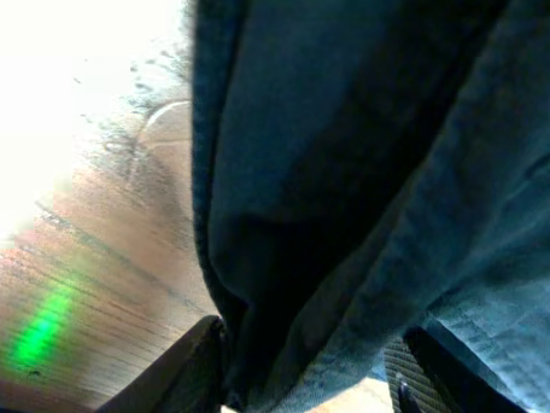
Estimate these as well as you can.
Prompt: Quick one: lateral offset from the jaws to the shorts located at (462, 160)? Roughly is fine. Tell me briefly.
Response: From here, 0.03 m to the right.

Prompt: vertical distance from gripper axis to the shorts located at (462, 160) (end-effector frame)? Roughly is fine. Answer in a sentence.
Response: Move 0.04 m up.

